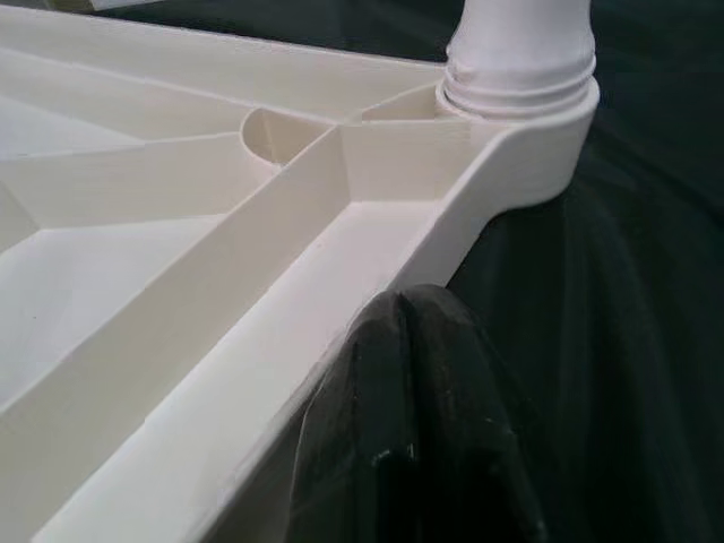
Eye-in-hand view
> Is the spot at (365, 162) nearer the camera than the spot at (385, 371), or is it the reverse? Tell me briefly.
the spot at (385, 371)
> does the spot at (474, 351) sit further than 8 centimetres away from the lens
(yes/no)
No.
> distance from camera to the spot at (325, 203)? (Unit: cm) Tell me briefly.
Close to 14.9 centimetres.
